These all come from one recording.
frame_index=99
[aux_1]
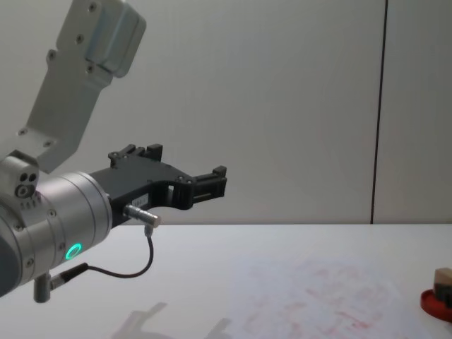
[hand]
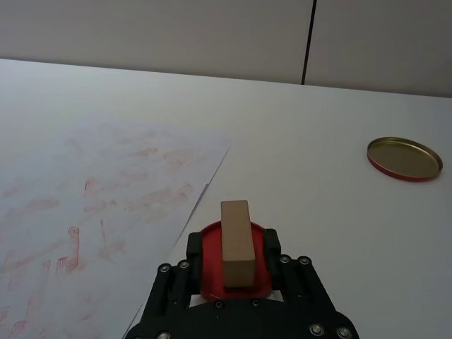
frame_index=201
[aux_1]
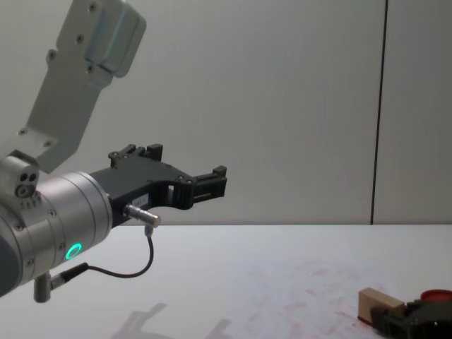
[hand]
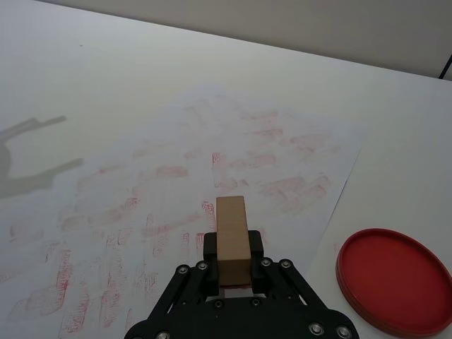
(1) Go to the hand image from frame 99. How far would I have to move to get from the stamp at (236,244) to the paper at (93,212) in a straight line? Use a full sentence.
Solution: The actual distance between the stamp at (236,244) and the paper at (93,212) is close to 147mm.
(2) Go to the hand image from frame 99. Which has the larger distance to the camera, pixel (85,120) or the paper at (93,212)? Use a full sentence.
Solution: Comparing the paper at (93,212) and pixel (85,120), the more distant object is pixel (85,120).
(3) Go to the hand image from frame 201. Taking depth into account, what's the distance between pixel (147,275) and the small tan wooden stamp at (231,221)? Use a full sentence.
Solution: In the real scene, pixel (147,275) and the small tan wooden stamp at (231,221) are separated by 67mm, point to point.
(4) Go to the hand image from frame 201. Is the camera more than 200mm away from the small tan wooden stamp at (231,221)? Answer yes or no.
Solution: no
